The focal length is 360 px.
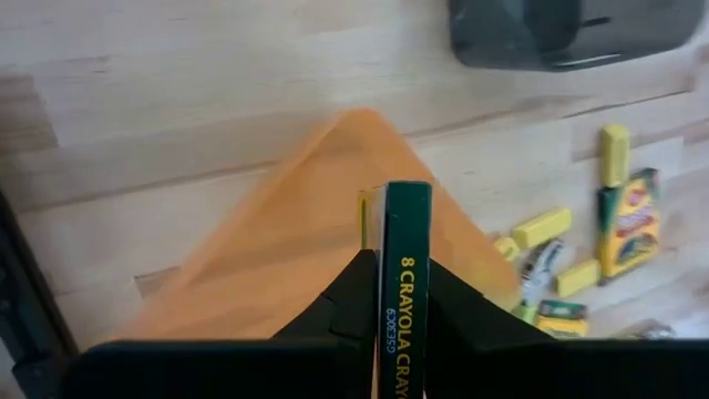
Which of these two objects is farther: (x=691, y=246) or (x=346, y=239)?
(x=691, y=246)

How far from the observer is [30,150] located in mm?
192

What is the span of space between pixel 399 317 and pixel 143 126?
0.200 metres

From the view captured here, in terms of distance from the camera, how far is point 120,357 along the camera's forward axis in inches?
1.38

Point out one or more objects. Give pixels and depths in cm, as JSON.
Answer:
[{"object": "orange tray", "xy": [277, 232], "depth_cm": 25.0}]

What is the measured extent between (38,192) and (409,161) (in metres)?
0.230

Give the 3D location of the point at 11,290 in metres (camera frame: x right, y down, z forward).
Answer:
(-0.193, 0.049, 0.198)

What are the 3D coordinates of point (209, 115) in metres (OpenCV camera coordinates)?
(-0.090, -0.053, 0.217)

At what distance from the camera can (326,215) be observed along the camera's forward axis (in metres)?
0.259

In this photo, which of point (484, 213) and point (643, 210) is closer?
point (484, 213)

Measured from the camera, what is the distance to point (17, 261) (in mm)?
197

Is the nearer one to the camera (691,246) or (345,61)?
(345,61)

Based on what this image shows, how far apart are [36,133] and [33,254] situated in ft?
0.227

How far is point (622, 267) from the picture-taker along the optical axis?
1.209 ft

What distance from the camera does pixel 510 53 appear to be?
224 millimetres

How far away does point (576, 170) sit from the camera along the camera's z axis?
33.0 centimetres

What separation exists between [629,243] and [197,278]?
1.329ft

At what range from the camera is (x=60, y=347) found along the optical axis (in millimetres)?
214
